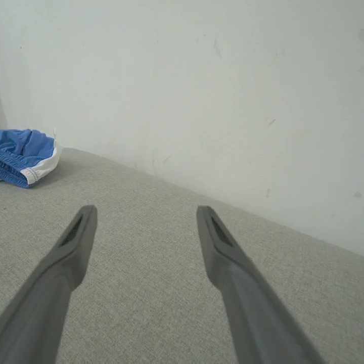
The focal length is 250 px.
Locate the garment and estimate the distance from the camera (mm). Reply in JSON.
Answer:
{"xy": [6, 156], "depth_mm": 356}

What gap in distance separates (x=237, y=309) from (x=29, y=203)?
0.346 meters

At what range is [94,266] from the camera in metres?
0.243

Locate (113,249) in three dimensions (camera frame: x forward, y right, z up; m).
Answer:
(0.270, -0.077, -0.075)

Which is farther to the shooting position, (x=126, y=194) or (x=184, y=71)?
(x=184, y=71)

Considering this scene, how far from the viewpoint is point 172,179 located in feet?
1.953

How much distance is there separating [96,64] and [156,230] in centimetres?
47.3

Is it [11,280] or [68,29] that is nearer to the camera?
[11,280]

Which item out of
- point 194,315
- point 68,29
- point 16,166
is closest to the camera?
point 194,315

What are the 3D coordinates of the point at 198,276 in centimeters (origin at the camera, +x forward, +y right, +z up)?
(25.6, 1.6, -9.6)

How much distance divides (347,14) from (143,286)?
1.368ft

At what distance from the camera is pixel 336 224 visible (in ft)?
1.469

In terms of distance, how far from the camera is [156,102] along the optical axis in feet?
1.771

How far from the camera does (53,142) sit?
0.416 metres

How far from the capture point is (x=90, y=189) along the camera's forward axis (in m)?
0.389

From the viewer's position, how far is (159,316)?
20.9cm

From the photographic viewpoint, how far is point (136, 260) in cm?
26.0

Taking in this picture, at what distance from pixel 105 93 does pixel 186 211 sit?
1.316 feet
